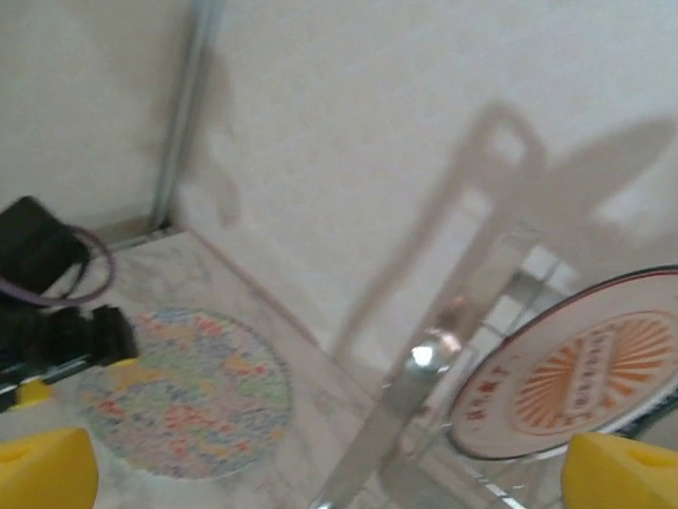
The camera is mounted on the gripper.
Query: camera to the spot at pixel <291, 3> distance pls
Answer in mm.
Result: Roughly 657 millimeters.
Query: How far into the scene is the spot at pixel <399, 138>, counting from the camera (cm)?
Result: 61.7 centimeters, roughly.
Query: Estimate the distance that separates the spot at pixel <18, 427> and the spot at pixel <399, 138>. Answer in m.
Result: I get 0.523 meters.
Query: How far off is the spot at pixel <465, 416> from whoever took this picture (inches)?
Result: 14.0 inches from the camera.
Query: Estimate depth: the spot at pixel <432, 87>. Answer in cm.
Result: The depth is 57.3 centimeters.
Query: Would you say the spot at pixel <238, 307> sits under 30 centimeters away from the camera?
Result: no
